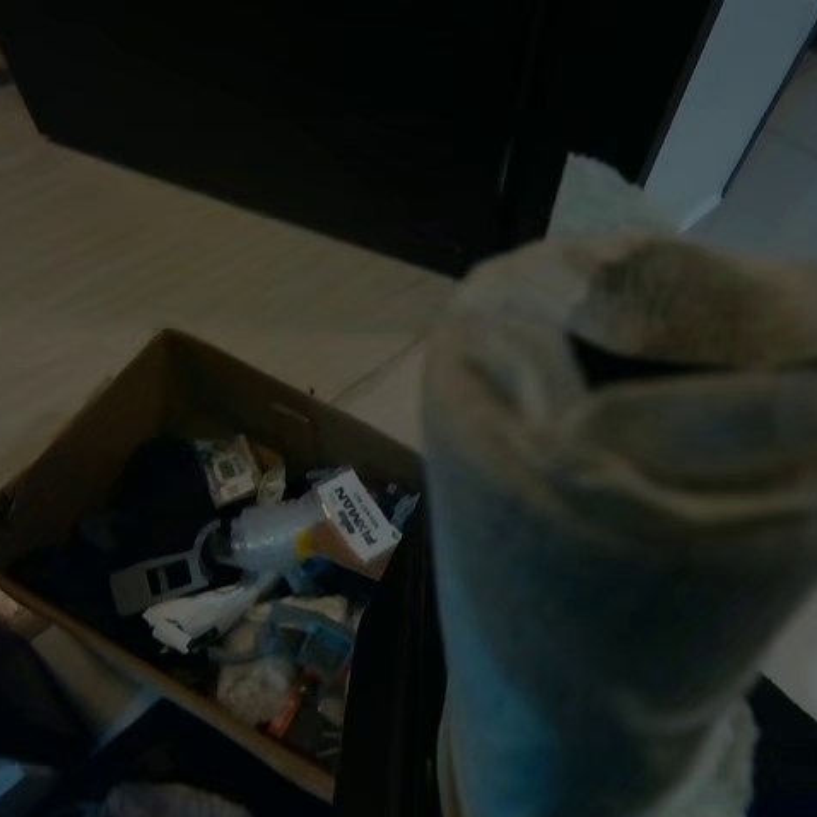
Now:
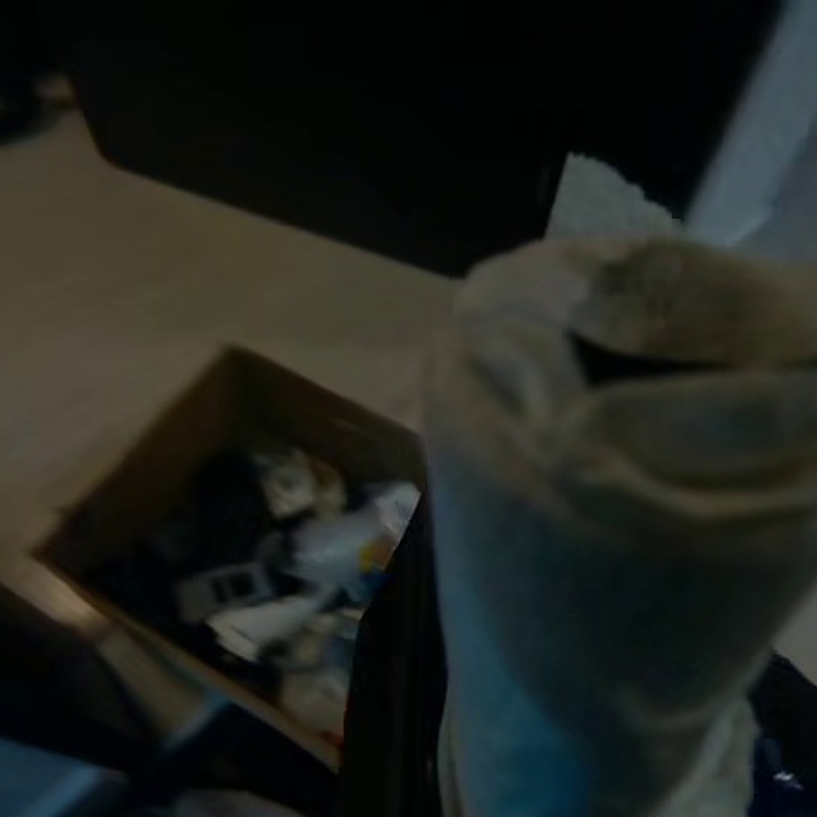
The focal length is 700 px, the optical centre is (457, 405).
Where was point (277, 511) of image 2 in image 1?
[218, 499]
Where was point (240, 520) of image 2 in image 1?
[178, 509]
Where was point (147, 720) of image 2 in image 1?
[81, 715]
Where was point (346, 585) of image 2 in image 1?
[286, 574]
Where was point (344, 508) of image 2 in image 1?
[285, 496]
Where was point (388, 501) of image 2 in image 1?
[329, 488]
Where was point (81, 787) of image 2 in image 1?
[9, 785]
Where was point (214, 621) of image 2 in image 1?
[149, 613]
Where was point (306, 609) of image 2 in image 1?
[244, 598]
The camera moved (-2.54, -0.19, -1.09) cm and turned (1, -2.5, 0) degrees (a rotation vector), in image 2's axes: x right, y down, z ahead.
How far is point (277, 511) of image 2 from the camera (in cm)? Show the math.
Same point in image 1: (218, 499)
Lens distortion: small
Without the rotation = (218, 499) rotated by (-1, 2.5, 0) degrees = (251, 510)
Parallax in x = 251 - 277 = -26 px
Pixels from centre = 251 - 457 = -206 px
Depth = (focal length × move right - pixels from centre × move ahead) / parallax = (700 × (-2.54) - (-206) × (-1.09)) / (-26) = (-1778 - 224.54) / (-26) = -2002.54 / (-26) = 77.0 cm
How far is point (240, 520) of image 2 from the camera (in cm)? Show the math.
Same point in image 1: (178, 509)
Lens distortion: small
Without the rotation = (178, 509) rotated by (-1, 2.5, 0) degrees = (212, 520)
Parallax in x = 212 - 240 = -28 px
Pixels from centre = 212 - 457 = -245 px
Depth = (focal length × move right - pixels from centre × move ahead) / parallax = (700 × (-2.54) - (-245) × (-1.09)) / (-28) = (-1778 - 267.05) / (-28) = -2045.05 / (-28) = 73.0 cm
